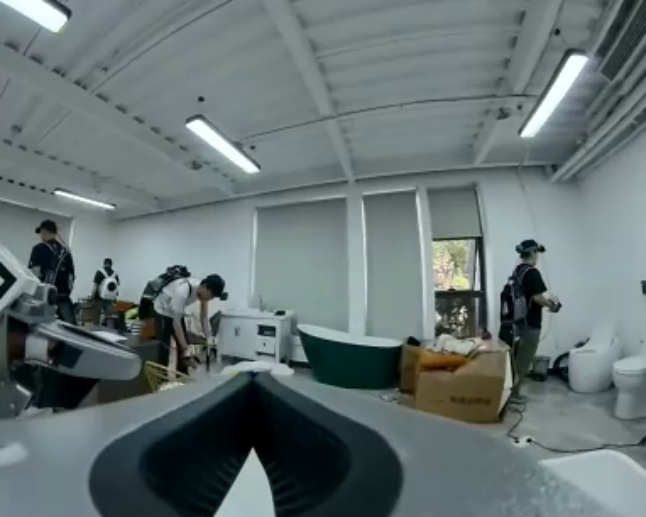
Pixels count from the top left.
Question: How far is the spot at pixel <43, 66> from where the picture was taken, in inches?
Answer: Depth: 36.6 inches.

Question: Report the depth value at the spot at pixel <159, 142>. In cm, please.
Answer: Depth: 227.1 centimeters.

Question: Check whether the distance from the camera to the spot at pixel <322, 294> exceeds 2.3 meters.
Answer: yes

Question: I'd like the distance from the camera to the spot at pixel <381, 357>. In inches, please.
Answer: I'd say 108.4 inches.

